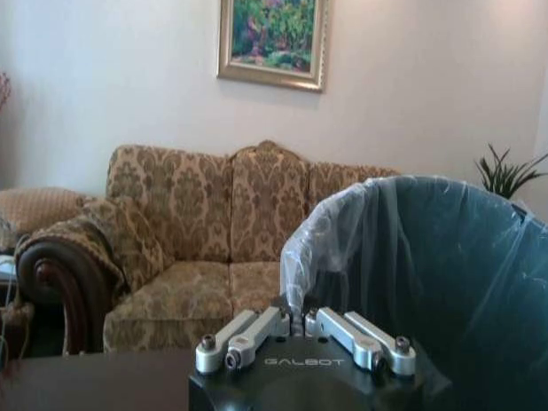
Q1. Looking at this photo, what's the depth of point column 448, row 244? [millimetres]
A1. 292

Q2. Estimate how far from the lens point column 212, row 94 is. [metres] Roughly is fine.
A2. 2.13

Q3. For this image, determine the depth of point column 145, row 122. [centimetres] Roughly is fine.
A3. 206

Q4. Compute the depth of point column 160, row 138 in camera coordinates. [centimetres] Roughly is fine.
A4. 208

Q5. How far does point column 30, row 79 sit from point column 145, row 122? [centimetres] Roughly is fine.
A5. 71

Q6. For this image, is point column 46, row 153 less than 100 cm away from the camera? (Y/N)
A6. N

